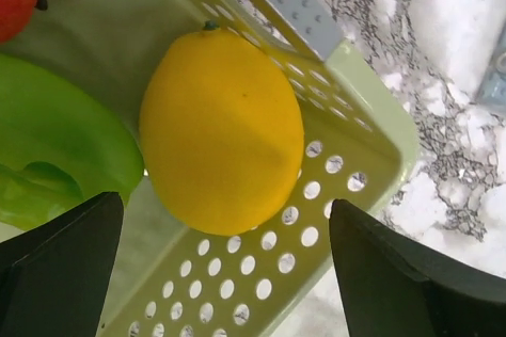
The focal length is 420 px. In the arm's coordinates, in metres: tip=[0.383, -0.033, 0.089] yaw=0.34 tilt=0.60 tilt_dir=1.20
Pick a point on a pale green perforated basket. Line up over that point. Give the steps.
Pale green perforated basket: pixel (195, 300)
Where the gripper would land: (212, 196)
Offset right in the image ≈ -0.004 m
Offset up in the image ≈ -0.066 m
Image right, in the arm's axes = (cos(yaw), sin(yaw)) = (cos(0.34), sin(0.34)) = (0.943, 0.333)
Image up, in the arm's axes = (-sin(yaw), cos(yaw)) = (-0.333, 0.943)
Move = offset right · image right + offset up · image up = -0.004 · (0.943, 0.333) + (-0.066) · (-0.333, 0.943) = (0.018, -0.064) m
New position = tip + move = (0.383, -0.033) + (0.018, -0.064) = (0.401, -0.097) m
Length of the move = √(0.018² + (-0.064)²) = 0.066 m
Lined up before the move (within 0.02 m)? 0.066 ≥ 0.02, so no
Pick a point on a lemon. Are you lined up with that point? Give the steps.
Lemon: pixel (221, 125)
Where the gripper would land: (212, 196)
Offset right in the image ≈ 0.005 m
Offset up in the image ≈ 0.028 m
Image right, in the arm's axes = (cos(yaw), sin(yaw)) = (cos(0.34), sin(0.34)) = (0.943, 0.333)
Image up, in the arm's axes = (-sin(yaw), cos(yaw)) = (-0.333, 0.943)
Move = offset right · image right + offset up · image up = 0.005 · (0.943, 0.333) + 0.028 · (-0.333, 0.943) = (-0.005, 0.028) m
New position = tip + move = (0.383, -0.033) + (-0.005, 0.028) = (0.378, -0.005) m
Length of the move = √((-0.005)² + 0.028²) = 0.028 m
Lined up (within 0.02 m)? 0.028 ≥ 0.02, so no
